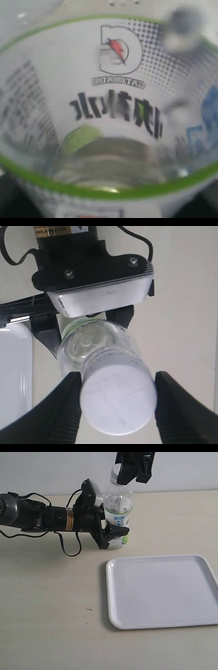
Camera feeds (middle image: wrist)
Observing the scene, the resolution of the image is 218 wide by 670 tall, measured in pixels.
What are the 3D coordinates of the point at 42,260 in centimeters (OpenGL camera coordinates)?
(-5.4, 6.0, -18.2)

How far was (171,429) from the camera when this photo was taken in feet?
0.225

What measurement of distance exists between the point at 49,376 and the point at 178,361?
0.711ft

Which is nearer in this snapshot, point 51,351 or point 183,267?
point 51,351

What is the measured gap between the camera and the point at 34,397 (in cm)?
32.2

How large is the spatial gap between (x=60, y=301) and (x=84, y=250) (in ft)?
0.216

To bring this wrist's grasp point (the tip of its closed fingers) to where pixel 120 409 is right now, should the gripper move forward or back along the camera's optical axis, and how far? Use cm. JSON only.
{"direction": "back", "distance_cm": 2.2}

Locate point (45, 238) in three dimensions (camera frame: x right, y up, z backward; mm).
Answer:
(-51, 78, -181)

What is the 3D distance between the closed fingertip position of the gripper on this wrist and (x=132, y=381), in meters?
0.025

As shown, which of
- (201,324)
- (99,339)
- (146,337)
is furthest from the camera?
(201,324)

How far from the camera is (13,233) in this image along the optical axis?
0.985 ft

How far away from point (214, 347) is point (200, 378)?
0.062 meters

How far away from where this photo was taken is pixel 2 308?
8.41 inches

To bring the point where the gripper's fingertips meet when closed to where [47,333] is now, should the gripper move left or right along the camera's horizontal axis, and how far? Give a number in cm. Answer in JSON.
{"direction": "left", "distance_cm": 6.3}

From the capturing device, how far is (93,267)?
0.473 feet

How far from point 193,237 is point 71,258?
0.933 feet

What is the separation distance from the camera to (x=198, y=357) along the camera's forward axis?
1.317ft

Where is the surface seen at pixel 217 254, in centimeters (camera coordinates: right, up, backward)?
(19.4, 14.5, -39.3)

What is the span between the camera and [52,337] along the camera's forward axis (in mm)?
219

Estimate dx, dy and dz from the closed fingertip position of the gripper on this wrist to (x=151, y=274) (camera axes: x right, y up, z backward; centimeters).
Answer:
(2.3, 6.9, -2.5)

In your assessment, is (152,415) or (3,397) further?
(3,397)

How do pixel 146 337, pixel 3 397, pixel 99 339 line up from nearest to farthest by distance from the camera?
pixel 99 339 < pixel 3 397 < pixel 146 337

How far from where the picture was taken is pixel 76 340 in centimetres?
19.3

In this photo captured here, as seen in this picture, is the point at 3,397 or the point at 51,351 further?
the point at 3,397

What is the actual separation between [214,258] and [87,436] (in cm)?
41.5

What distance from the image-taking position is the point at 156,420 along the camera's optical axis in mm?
74
